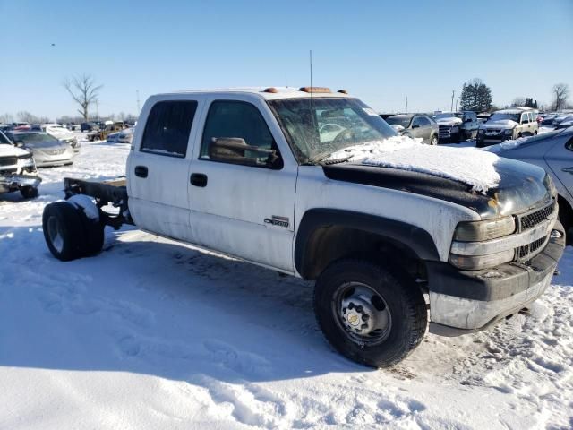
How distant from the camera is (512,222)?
2.97m

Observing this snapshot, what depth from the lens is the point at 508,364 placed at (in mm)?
3324

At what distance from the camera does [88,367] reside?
322 cm

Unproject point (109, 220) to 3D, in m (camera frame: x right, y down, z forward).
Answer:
(-2.24, 0.07, 5.80)

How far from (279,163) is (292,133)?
0.29m

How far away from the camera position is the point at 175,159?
14.8 feet

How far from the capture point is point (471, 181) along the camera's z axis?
2994 mm

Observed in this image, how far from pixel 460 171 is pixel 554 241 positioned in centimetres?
117

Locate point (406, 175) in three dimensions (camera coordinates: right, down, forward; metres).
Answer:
(0.82, -0.27, 3.11)

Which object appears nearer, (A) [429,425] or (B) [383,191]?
(A) [429,425]

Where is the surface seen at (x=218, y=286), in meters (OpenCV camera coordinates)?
(-0.71, 0.75, 4.80)

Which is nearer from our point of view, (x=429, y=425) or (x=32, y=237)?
(x=429, y=425)

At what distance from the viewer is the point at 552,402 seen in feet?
9.31

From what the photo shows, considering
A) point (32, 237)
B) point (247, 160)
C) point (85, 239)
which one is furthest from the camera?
point (32, 237)

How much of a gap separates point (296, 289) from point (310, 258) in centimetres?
126

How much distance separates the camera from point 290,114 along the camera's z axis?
388cm

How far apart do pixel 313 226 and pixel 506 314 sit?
1420 millimetres

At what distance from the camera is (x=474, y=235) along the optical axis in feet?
9.11

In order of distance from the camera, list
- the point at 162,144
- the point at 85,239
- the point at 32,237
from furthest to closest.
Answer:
the point at 32,237 > the point at 85,239 > the point at 162,144

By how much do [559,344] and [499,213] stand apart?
57.0 inches

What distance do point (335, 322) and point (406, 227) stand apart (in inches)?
36.8

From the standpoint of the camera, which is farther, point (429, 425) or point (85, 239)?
point (85, 239)

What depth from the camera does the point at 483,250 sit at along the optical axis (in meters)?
2.81
